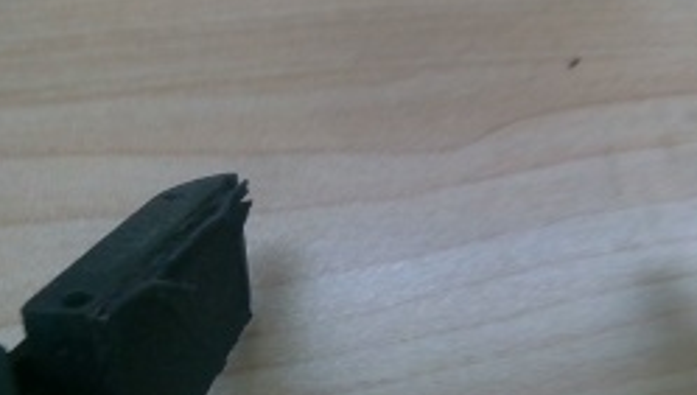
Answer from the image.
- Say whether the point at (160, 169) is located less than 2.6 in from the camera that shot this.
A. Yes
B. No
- B
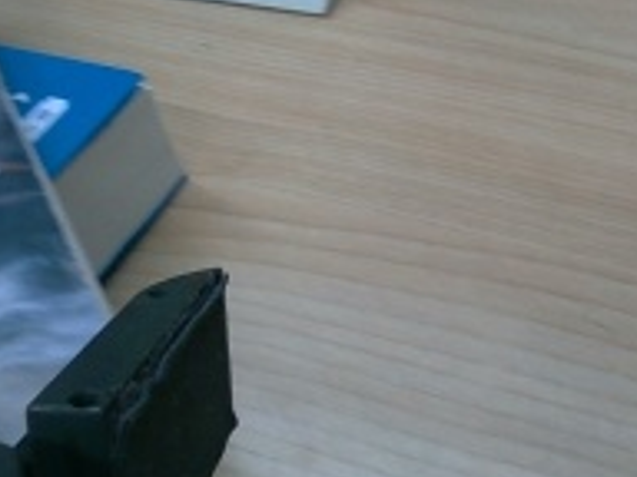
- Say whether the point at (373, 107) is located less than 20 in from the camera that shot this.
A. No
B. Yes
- B
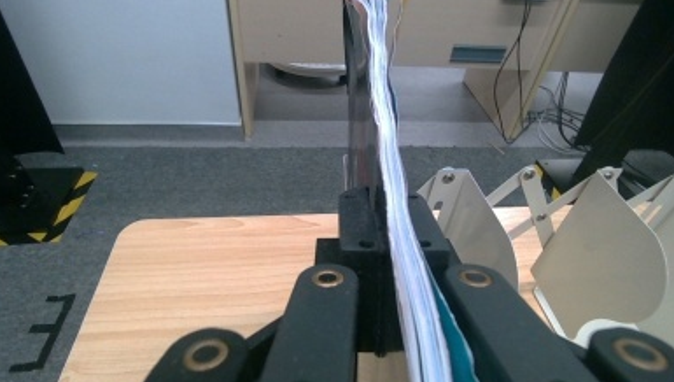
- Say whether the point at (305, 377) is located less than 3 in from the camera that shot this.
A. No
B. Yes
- B
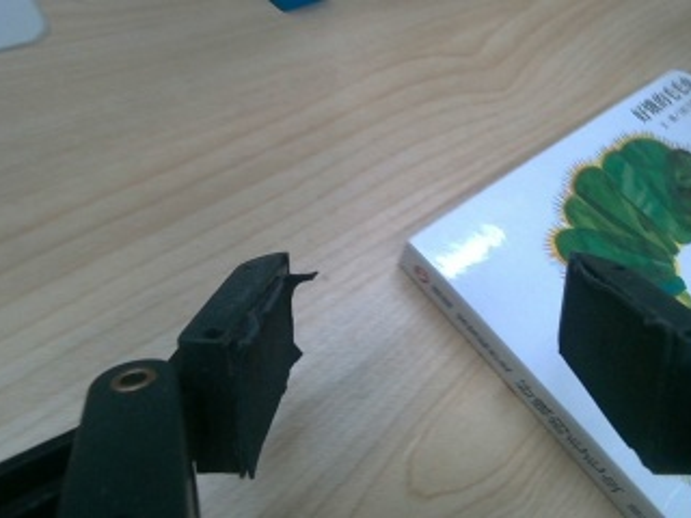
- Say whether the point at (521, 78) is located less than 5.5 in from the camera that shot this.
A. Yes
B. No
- B
